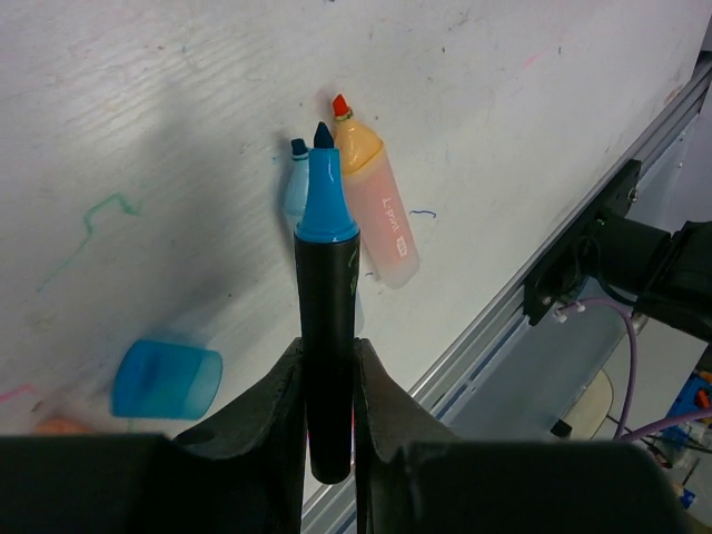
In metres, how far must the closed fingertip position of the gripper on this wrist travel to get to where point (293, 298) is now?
0.05

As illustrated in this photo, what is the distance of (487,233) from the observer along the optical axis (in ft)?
0.96

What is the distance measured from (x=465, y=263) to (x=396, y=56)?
0.15 meters

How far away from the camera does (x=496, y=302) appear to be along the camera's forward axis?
350 mm

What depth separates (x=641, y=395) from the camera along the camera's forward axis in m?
2.30

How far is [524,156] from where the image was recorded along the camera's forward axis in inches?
11.16

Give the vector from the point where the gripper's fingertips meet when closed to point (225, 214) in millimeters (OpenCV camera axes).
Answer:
(-39, -44, 0)

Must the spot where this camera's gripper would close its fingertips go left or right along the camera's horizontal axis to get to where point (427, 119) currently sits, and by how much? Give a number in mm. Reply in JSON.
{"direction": "right", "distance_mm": 38}

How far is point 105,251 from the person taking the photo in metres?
0.13

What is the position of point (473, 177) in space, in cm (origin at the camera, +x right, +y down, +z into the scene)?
(6.4, -5.4, 25.1)

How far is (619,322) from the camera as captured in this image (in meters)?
0.81

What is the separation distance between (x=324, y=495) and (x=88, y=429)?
179 millimetres

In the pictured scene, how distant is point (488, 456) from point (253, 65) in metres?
0.13

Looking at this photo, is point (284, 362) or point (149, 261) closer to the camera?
point (284, 362)

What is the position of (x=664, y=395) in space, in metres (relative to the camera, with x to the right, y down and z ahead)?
(1.602, 0.663, 2.276)

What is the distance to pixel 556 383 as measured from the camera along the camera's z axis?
642 millimetres

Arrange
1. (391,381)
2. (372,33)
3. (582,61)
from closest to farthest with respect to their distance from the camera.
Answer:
(391,381) < (372,33) < (582,61)

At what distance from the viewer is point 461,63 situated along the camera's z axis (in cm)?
20.1

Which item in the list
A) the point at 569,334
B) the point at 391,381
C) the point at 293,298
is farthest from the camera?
the point at 569,334

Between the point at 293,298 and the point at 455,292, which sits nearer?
the point at 293,298

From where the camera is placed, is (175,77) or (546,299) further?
(546,299)

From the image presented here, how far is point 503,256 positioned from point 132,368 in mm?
264

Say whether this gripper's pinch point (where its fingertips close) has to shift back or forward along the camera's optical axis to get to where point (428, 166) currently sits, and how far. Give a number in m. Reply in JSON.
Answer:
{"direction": "forward", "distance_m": 0.069}

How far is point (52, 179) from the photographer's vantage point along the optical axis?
0.361ft

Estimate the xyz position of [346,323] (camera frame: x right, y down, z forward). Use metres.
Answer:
(-0.004, 0.014, 0.112)

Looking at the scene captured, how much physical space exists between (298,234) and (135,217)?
5.8 cm

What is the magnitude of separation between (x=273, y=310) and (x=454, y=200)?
12.3 centimetres
